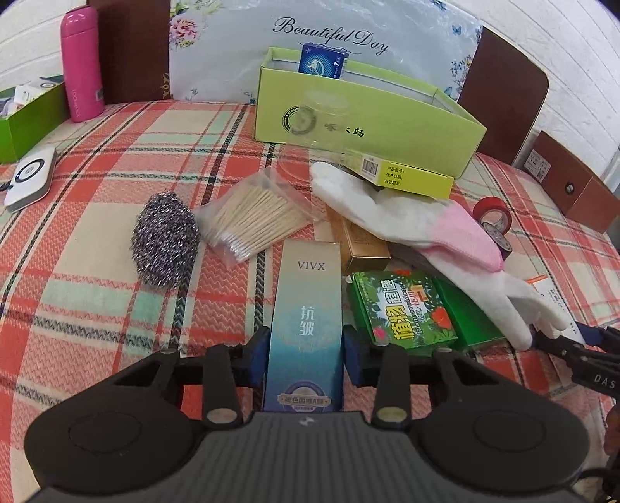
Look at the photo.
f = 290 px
Let me know the depth of point (148, 197). Measure in centimeters. A rough figure will do. Digits only.
22
point (437, 276) further than 10 cm from cam
(yes/no)
yes
At what distance from the camera does point (538, 232) appear? Measure in centimeters. A rough figure will do. Digits only.
34
Please give distance of point (475, 353) from point (437, 276). Measure in centimeters. A rough figure will do. Digits only.
7
If you measured from the camera, would point (475, 353) or point (364, 161) be closer?
point (475, 353)
Which is further off, point (362, 426) or point (448, 212)?
point (448, 212)
How much is the distance from point (364, 161) to point (448, 212)? Measure in centimeters. A rough figure will do. Digits only.
8
